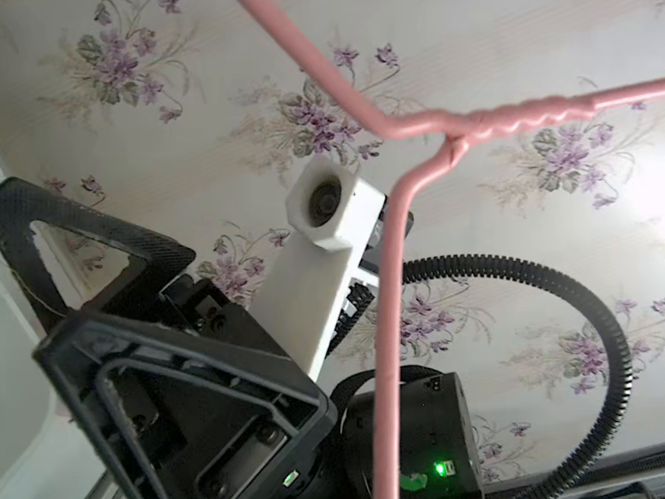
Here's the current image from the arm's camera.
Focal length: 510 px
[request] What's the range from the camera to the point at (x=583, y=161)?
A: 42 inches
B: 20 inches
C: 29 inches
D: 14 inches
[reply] B
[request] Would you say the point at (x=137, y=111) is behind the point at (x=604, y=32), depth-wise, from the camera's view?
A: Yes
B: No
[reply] A
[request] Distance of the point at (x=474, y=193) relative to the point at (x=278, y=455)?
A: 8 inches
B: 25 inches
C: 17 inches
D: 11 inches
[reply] C
